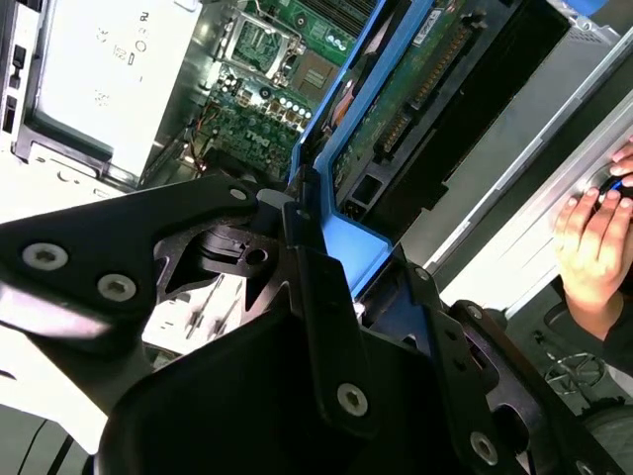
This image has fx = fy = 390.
Prompt: Along the viewing direction, how far away is point [245, 247]? A rough figure will do.
Response: Around 109 mm.

Prompt: which of point [220, 153] and point [505, 278] does the camera see from farther away
Response: Point [505, 278].

Prompt: At what distance from the camera does point [65, 254] appear? A rough figure will do.
Response: Around 68 mm.

Prompt: Which is nearest the camera out of point [337, 312] and point [610, 415]?
Response: Point [337, 312].

Prompt: How far away from the viewer does point [58, 249] sit? A rough figure will do.
Response: Around 69 mm.

Prompt: Tell me the distance between point [610, 415] and point [505, 278]. A rough figure will do.
Response: Around 1474 mm.

